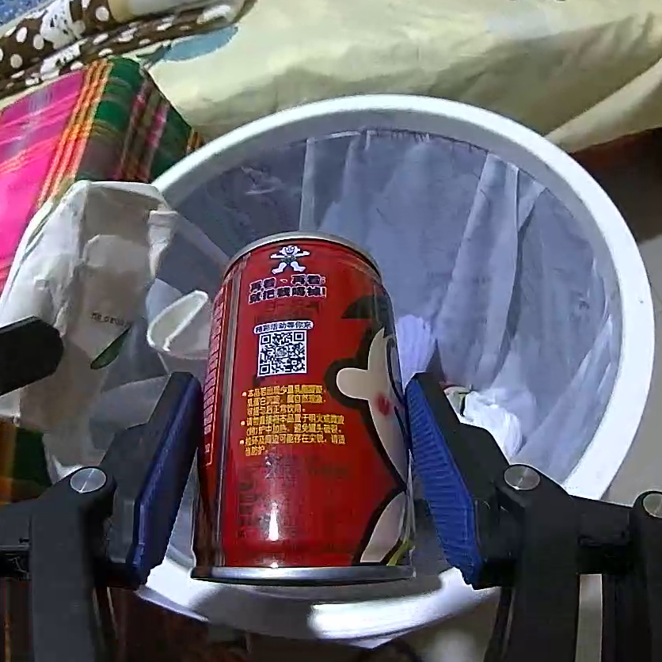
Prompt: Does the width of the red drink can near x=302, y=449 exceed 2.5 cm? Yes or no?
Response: Yes

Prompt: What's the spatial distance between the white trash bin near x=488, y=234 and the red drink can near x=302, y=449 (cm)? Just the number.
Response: 18.4

